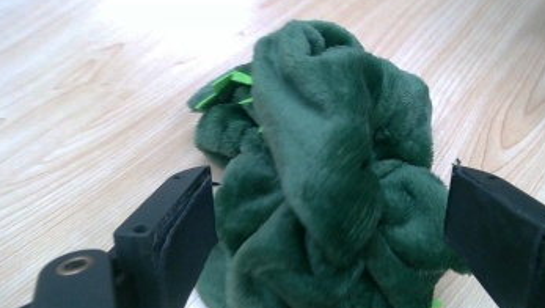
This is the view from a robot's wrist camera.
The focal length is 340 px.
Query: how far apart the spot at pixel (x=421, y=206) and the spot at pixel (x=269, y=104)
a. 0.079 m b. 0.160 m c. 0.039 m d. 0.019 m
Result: a. 0.079 m
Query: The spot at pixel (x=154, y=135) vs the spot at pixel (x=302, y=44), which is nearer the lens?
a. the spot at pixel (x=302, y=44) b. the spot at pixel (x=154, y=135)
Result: a. the spot at pixel (x=302, y=44)
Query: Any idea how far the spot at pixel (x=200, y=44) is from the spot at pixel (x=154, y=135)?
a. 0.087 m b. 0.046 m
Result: a. 0.087 m
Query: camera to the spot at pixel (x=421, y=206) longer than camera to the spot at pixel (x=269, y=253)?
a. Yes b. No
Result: a. Yes
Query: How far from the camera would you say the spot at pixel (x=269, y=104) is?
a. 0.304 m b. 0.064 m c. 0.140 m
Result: c. 0.140 m
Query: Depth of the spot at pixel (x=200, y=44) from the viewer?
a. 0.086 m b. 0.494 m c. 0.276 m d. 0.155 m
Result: c. 0.276 m
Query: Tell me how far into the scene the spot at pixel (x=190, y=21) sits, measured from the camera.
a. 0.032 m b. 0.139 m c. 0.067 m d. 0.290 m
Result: d. 0.290 m
